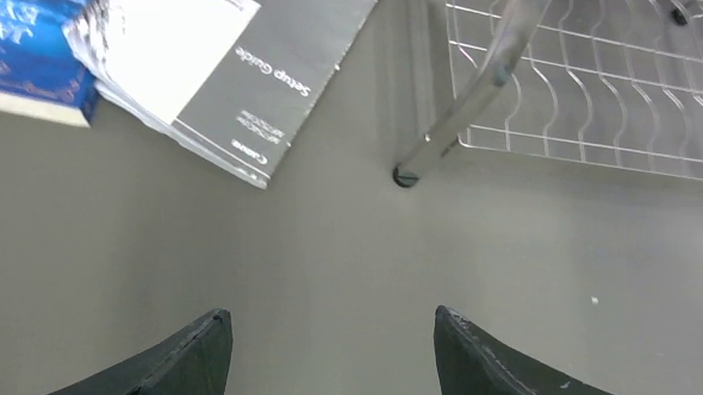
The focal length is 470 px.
(1) To guide a person at the camera from the blue book to the grey booklet, do I say go left or right?
Solution: right
(2) Name the side of the blue book where the grey booklet isn't, right or left.
Solution: left
